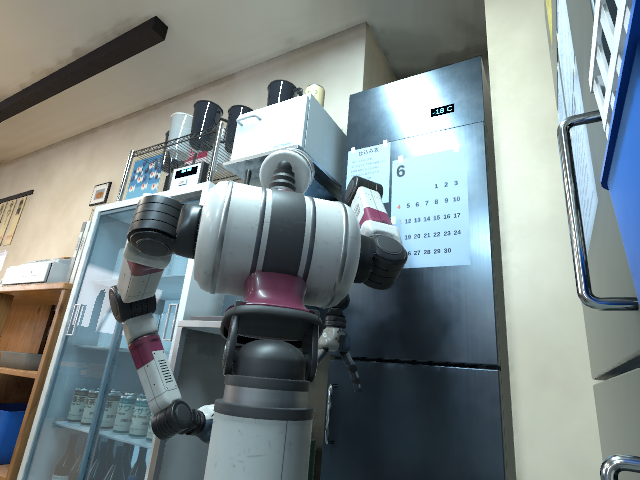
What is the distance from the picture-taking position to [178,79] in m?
2.48

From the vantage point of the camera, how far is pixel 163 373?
0.98 m

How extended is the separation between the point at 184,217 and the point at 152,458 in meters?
0.75

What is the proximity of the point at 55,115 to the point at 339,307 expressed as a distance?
117.82 inches

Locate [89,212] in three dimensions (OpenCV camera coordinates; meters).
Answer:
(-1.571, -0.187, 2.700)

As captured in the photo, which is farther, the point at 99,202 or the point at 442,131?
the point at 99,202

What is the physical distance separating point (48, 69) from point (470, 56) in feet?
8.35

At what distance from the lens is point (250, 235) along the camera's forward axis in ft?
2.37

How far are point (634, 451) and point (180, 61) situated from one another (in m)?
2.57

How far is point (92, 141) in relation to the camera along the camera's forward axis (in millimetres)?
3025

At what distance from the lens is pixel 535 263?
1.11m

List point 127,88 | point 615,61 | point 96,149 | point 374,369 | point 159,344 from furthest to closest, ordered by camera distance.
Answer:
point 96,149 → point 127,88 → point 374,369 → point 159,344 → point 615,61

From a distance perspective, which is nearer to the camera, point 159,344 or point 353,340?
point 159,344

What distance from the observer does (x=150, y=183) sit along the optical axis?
243.7 cm

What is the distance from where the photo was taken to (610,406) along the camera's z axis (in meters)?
0.62

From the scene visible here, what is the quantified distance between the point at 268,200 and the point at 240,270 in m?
0.14

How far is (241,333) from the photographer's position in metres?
0.73

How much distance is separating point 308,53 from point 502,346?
1713 mm

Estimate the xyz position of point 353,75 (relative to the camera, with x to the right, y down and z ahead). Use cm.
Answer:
(15.9, -78.3, 188.4)

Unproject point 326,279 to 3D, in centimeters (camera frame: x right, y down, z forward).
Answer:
(1.3, 7.6, 76.5)

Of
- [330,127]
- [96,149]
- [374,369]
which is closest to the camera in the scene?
[374,369]

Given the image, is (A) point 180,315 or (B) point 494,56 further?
(B) point 494,56

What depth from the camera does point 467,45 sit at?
2049 mm
